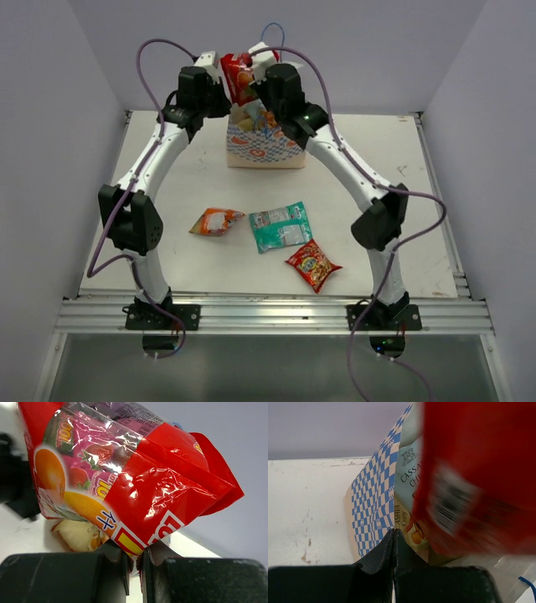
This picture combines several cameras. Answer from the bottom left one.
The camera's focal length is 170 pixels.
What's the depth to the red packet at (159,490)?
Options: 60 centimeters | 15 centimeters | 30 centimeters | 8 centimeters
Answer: 8 centimeters
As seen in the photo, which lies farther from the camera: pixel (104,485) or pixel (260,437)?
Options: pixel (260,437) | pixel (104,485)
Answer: pixel (260,437)
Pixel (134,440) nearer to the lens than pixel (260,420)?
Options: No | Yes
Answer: Yes
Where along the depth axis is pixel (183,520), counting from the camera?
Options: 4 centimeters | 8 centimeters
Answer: 8 centimeters
